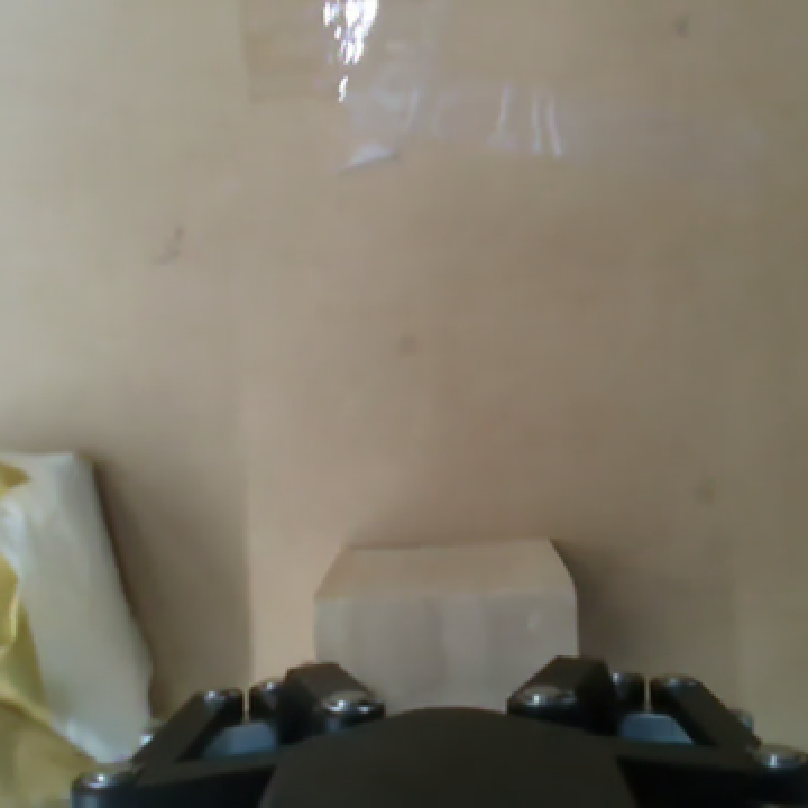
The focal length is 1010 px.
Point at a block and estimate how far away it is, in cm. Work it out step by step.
Pixel: (443, 618)
Edge pixels: (317, 629), (575, 623)
Size in the image = sqrt((575 - 317)**2 + (629 - 623)**2) = 258 px
True size ~ 5.1 cm
Depth = focal length * true size / size in the image = 1010 * 5.1 / 258 = 20.0 cm
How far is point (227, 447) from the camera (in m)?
0.286
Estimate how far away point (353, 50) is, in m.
0.283
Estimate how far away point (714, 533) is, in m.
0.287
